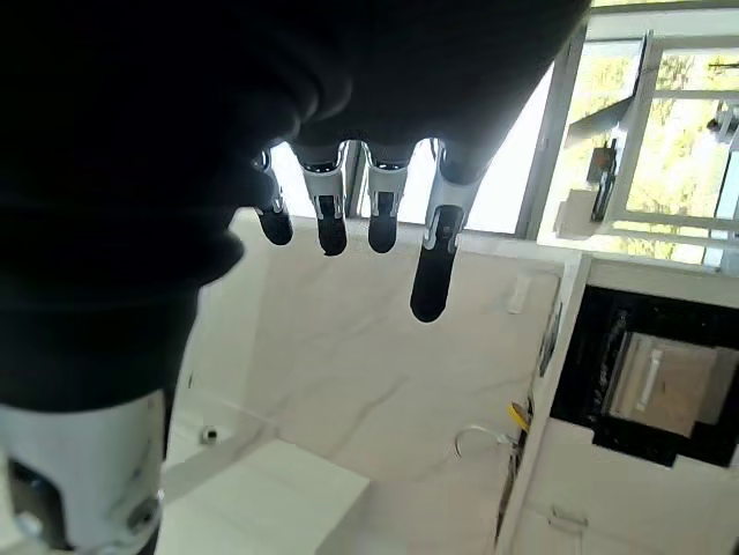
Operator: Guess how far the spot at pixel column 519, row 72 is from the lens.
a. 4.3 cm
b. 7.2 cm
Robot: b.
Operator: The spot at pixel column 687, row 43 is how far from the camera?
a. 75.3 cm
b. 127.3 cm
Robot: b.
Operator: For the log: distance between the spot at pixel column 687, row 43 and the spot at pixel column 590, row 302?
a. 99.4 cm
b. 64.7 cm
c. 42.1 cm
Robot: a.
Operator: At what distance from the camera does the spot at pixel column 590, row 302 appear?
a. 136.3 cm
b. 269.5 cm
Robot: a.
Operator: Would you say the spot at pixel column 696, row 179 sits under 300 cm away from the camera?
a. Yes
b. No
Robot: a.
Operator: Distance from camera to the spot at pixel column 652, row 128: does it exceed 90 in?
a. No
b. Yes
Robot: a.
